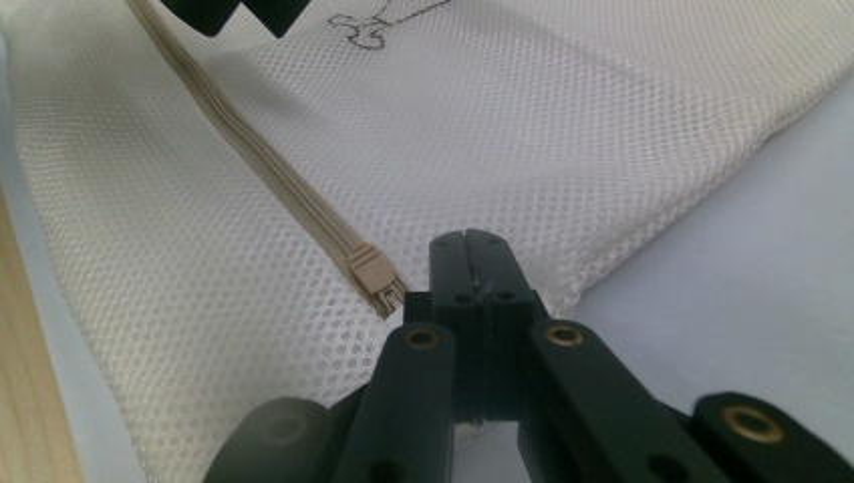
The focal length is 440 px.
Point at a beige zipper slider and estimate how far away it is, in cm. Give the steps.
Position in the image: (371, 268)
Opposite edges: (361, 287), (393, 269)
Span in pixels = √((393 − 361)² + (287 − 269)²) = 37 px
Physical span ≈ 1.0 cm
Distance = focal length × physical span / span in pixels = 440 × 1.0 / 37 = 11.9 cm
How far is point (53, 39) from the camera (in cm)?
23.2
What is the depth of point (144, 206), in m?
0.158
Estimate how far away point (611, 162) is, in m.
0.170
